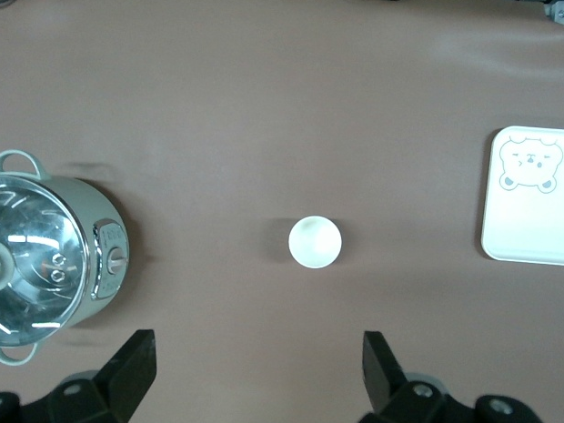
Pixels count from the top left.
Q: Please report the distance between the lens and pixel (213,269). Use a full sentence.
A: The z-distance from the camera to pixel (213,269) is 60.7 centimeters.
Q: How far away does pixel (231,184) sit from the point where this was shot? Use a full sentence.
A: The picture puts pixel (231,184) at a depth of 60.1 centimeters.
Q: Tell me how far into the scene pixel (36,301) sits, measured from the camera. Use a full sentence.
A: Relative to the camera, pixel (36,301) sits at a depth of 54.0 centimeters.
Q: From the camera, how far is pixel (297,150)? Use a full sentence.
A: Pixel (297,150) lies at roughly 59.5 centimeters from the camera.
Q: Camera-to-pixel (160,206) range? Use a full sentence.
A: In camera coordinates, pixel (160,206) has a depth of 60.6 centimeters.
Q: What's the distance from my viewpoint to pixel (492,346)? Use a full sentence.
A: Pixel (492,346) has a depth from the camera of 59.4 centimeters.
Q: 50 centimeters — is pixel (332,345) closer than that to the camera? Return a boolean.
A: false
